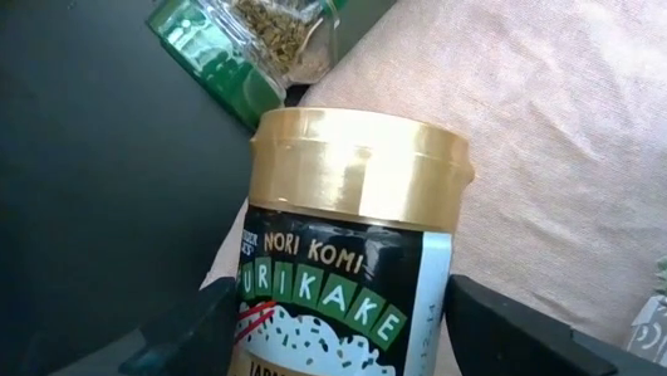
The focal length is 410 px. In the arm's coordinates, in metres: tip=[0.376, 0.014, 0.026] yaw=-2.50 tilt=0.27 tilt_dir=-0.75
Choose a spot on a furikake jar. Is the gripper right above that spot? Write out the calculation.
Furikake jar: pixel (339, 302)
Going straight down, the gripper lands at: (348, 295)
Offset right in the picture ≈ -0.003 m
Offset up in the picture ≈ 0.006 m
Picture right, in the arm's axes = (cos(yaw), sin(yaw)) = (cos(-2.50), sin(-2.50)) = (-0.801, -0.598)
Picture up, in the arm's axes = (-sin(yaw), cos(yaw)) = (0.598, -0.801)
Move = offset right · picture right + offset up · picture up = -0.003 · (-0.801, -0.598) + 0.006 · (0.598, -0.801) = (0.006, -0.003) m
Target = tip + move = (0.376, 0.014) + (0.006, -0.003) = (0.382, 0.011) m
Distance to move = √(0.006² + (-0.003)²) = 0.007 m
Lined up (within 0.02 m)? 0.007 < 0.02, so yes
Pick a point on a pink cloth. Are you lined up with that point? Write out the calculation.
Pink cloth: pixel (560, 164)
Going straight down, the gripper lands at: (348, 295)
Offset right in the picture ≈ 0.068 m
Offset up in the picture ≈ 0.036 m
Picture right, in the arm's axes = (cos(yaw), sin(yaw)) = (cos(-2.50), sin(-2.50)) = (-0.801, -0.598)
Picture up, in the arm's axes = (-sin(yaw), cos(yaw)) = (0.598, -0.801)
Move = offset right · picture right + offset up · picture up = 0.068 · (-0.801, -0.598) + 0.036 · (0.598, -0.801) = (-0.033, -0.070) m
Target = tip + move = (0.376, 0.014) + (-0.033, -0.070) = (0.343, -0.056) m
Distance to move = √((-0.033)² + (-0.070)²) = 0.077 m
Lined up (within 0.02 m)? 0.077 ≥ 0.02, so no
